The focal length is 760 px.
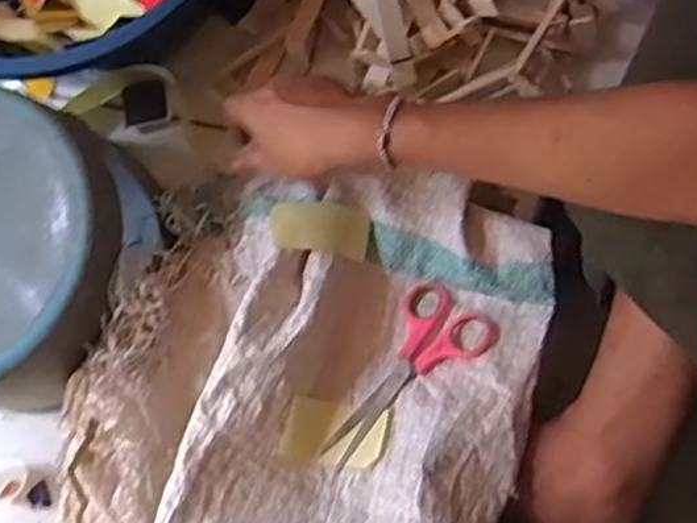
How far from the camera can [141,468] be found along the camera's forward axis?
539mm

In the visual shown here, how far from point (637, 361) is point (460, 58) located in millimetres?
304

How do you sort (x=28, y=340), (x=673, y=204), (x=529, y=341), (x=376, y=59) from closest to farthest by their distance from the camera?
(x=673, y=204)
(x=28, y=340)
(x=529, y=341)
(x=376, y=59)

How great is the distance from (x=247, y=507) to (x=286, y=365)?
0.099m

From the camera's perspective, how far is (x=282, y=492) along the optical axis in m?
0.545

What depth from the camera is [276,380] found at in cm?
53.8

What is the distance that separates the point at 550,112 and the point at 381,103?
0.352 ft

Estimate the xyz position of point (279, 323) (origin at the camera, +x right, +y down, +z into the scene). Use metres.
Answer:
(-0.049, 0.044, 0.552)

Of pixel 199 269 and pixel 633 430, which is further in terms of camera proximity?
pixel 199 269

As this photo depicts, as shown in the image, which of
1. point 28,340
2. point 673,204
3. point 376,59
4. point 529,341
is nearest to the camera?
point 673,204

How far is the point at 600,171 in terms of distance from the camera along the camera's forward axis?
0.435 m

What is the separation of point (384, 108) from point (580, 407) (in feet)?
0.829

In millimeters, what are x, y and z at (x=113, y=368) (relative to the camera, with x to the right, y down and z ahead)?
(-164, 74, 539)

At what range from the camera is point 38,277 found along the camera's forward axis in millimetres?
525

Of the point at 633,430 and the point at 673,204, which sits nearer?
the point at 673,204

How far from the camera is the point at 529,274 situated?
1.887 ft

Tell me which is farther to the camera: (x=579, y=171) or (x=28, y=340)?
(x=28, y=340)

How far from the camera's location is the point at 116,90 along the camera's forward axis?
2.315 feet

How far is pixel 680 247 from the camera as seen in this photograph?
47.6 cm

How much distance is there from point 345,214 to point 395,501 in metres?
0.211

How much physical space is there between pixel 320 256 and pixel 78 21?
336 millimetres

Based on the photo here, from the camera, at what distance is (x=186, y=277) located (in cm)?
58.9

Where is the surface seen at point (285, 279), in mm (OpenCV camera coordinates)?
(-46, 13, 561)
